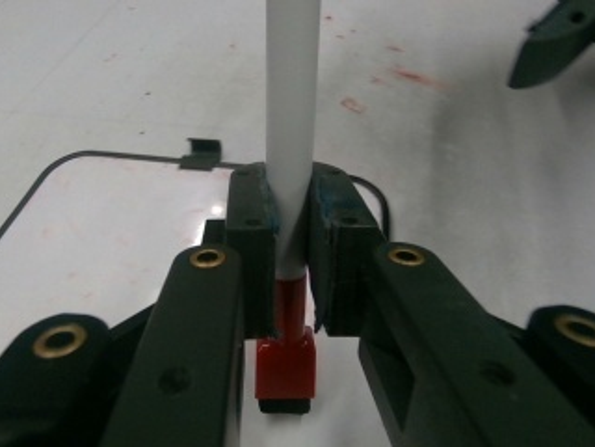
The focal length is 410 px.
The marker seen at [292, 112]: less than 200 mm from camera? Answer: Yes.
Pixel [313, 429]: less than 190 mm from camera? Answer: Yes.
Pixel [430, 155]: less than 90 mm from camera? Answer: No.
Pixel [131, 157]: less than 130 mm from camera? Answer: No.
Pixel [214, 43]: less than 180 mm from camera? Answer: No.
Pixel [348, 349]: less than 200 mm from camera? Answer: Yes.
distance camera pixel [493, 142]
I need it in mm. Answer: 203
